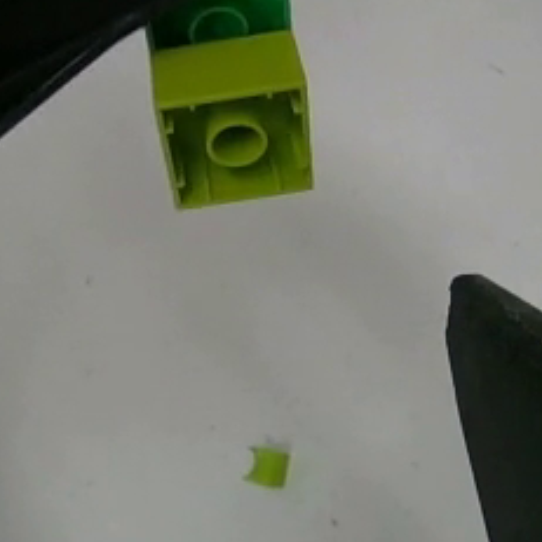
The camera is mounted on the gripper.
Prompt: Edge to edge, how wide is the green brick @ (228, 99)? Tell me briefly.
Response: Looks like 31 millimetres.

